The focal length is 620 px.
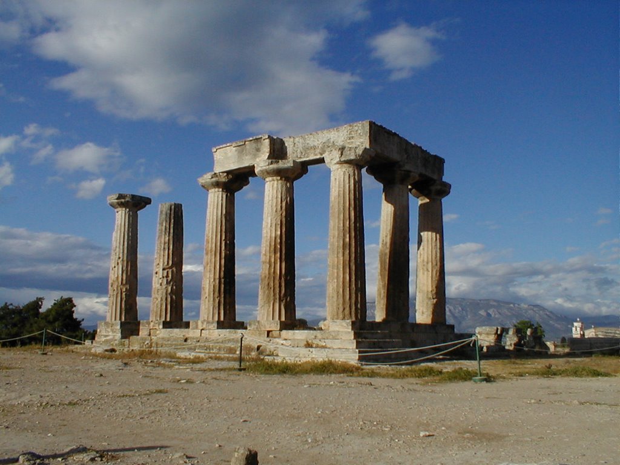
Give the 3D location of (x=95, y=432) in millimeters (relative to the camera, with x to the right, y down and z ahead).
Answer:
(-2930, 2731, 8500)

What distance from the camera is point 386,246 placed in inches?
961

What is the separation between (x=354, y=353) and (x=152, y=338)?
444 inches

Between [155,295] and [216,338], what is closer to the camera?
[216,338]

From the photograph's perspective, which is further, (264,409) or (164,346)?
(164,346)

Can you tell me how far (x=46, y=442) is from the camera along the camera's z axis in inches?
307

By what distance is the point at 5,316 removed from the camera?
1652 inches

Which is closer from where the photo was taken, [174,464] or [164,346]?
[174,464]

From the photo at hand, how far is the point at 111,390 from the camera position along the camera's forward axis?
12.8 meters

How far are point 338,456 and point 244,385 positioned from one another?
22.7 feet

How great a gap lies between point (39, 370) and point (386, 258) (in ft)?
42.4

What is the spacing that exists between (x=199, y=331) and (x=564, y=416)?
17.4 metres

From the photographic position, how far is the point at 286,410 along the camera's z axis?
10.4 meters

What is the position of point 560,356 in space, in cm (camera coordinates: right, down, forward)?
(1084, 535, 2691)

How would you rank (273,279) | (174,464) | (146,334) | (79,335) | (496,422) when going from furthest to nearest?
(79,335) → (146,334) → (273,279) → (496,422) → (174,464)

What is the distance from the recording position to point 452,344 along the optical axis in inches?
974

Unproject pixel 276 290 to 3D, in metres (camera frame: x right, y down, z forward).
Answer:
(-1.26, 2.19, 23.33)

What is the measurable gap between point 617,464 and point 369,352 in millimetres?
12138

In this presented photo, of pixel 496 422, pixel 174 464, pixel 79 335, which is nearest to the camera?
pixel 174 464

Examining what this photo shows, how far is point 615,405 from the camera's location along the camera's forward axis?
1131 cm

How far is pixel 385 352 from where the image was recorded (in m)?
19.0

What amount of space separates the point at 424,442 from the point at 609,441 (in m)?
2.42

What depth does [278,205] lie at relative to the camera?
23688 millimetres
